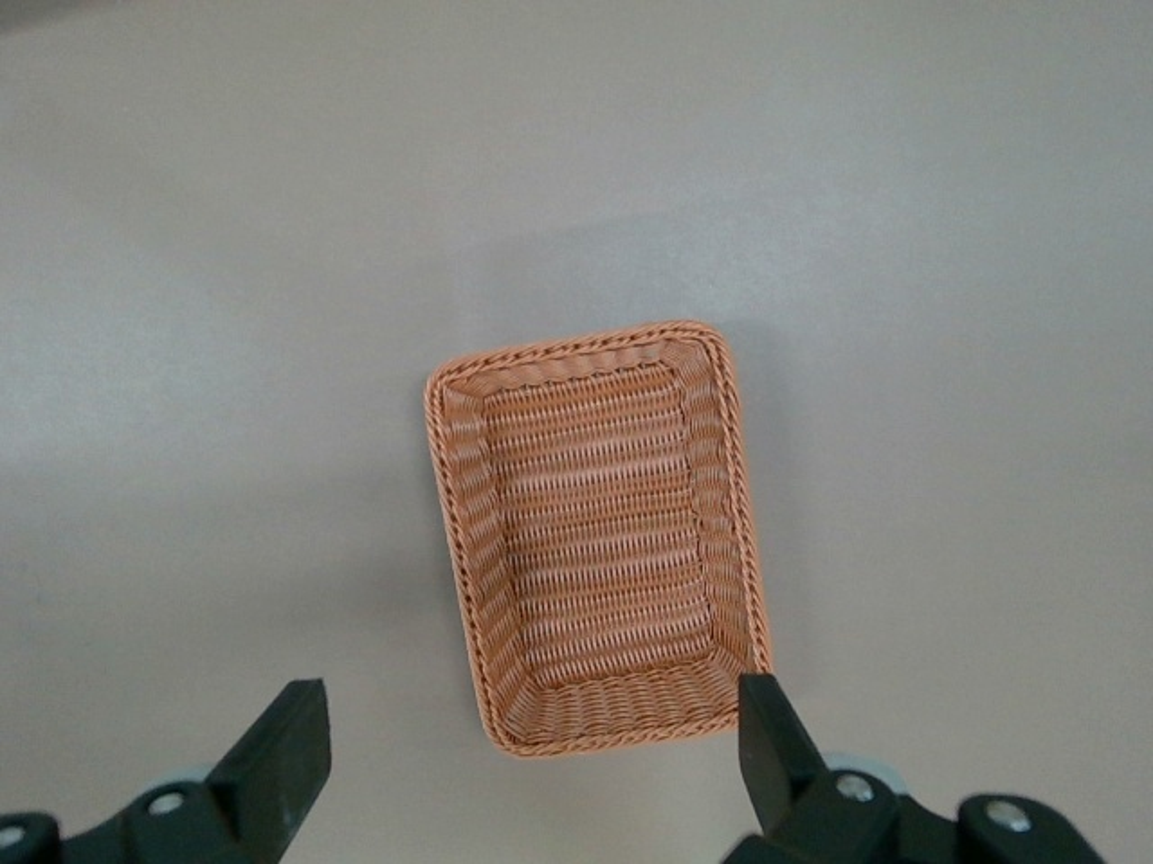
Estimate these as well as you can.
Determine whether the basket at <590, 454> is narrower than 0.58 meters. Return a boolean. true
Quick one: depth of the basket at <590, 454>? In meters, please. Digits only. 0.606
